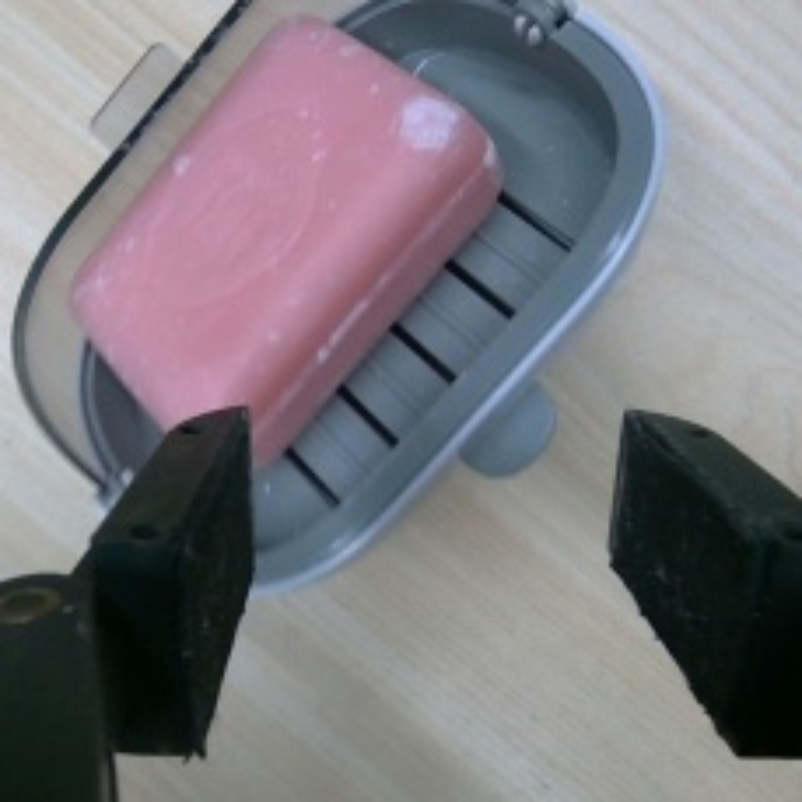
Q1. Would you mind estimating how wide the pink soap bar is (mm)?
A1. ~60 millimetres

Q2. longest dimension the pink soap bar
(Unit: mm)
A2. ~88 millimetres

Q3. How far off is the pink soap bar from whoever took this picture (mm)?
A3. ~155 millimetres

